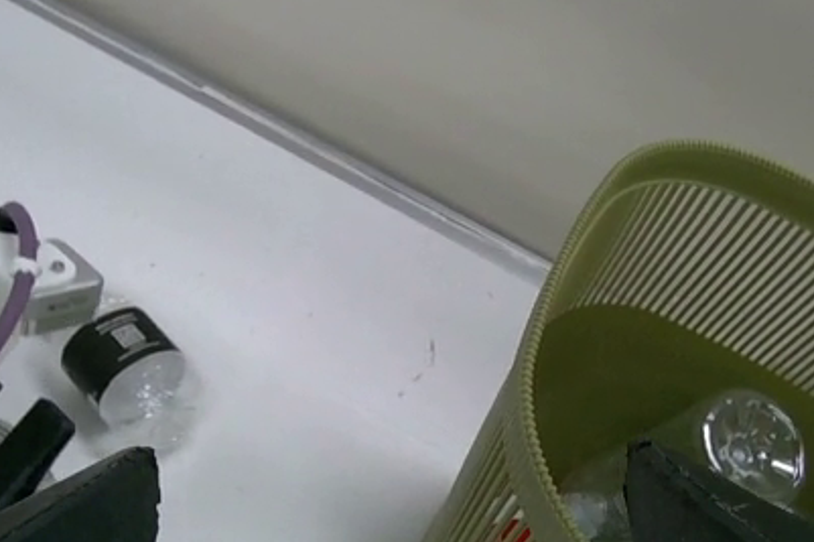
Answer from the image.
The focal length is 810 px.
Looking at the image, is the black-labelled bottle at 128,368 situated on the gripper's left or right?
left
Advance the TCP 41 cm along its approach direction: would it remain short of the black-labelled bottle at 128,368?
no
